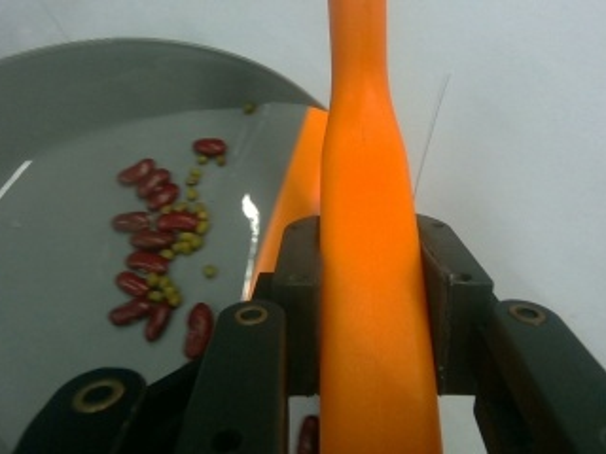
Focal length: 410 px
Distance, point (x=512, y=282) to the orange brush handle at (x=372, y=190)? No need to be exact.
9 centimeters

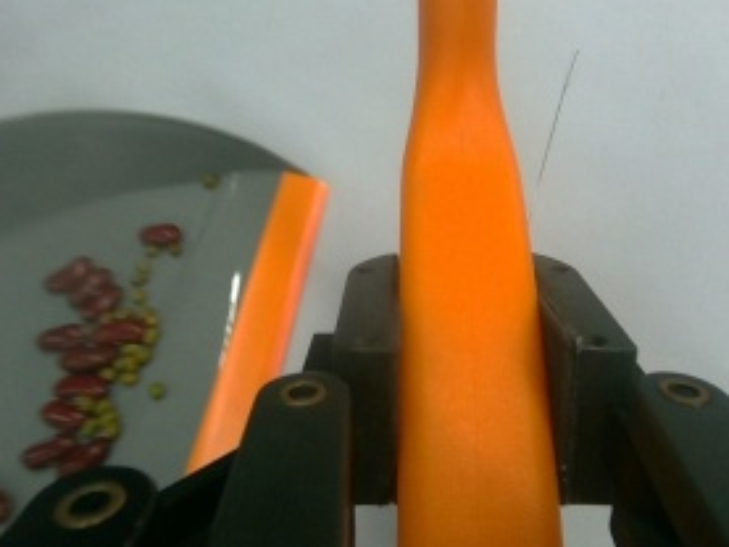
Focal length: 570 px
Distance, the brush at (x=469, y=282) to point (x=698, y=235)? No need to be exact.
14 centimeters

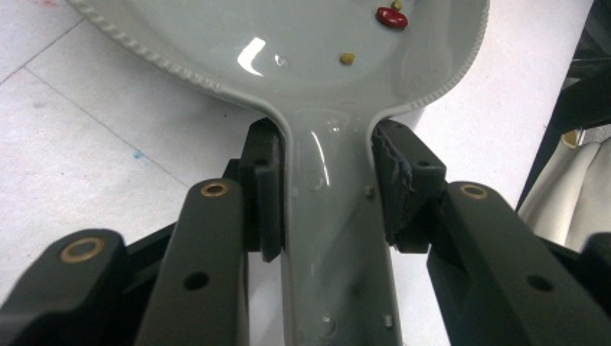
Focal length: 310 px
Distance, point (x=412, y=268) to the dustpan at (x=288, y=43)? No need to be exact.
11 centimeters

